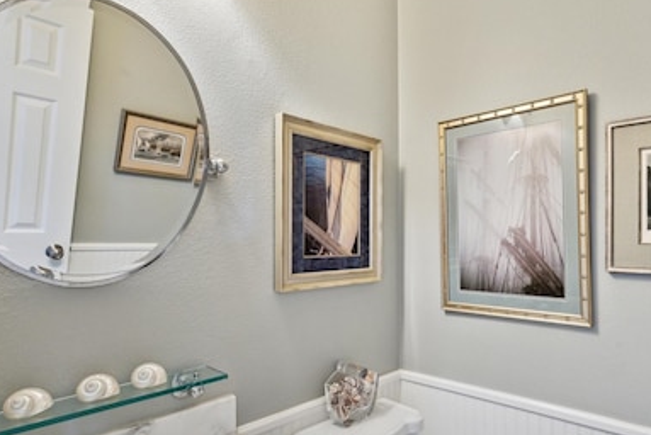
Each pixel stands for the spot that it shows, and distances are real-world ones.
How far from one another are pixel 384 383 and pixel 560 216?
869 millimetres

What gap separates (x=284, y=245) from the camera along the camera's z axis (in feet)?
4.18

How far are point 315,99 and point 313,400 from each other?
3.15 ft

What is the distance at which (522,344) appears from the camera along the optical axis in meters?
1.28

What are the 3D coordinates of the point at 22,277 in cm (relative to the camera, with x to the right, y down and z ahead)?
(-57, 12, 90)

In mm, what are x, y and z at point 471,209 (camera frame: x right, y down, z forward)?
(521, -26, 1430)

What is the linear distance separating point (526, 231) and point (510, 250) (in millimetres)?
82

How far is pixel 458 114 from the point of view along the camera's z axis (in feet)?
4.87

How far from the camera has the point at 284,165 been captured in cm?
128

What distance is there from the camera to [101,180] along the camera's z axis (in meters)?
1.00

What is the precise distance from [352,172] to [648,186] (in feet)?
2.93

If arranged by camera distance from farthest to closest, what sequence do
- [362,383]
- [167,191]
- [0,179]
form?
[362,383] → [167,191] → [0,179]

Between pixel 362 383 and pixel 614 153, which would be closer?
pixel 614 153

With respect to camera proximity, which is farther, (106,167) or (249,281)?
(249,281)

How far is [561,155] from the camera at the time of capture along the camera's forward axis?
3.92 ft

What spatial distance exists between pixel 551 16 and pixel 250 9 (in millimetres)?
909

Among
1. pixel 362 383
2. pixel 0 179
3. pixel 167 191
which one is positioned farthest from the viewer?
pixel 362 383

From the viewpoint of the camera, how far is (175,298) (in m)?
1.08

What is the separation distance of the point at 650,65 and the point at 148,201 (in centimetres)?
134

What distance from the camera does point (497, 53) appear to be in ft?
4.53

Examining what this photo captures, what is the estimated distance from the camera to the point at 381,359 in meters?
1.57

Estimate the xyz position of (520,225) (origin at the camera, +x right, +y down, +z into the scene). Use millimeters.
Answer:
(638, 25, 1293)
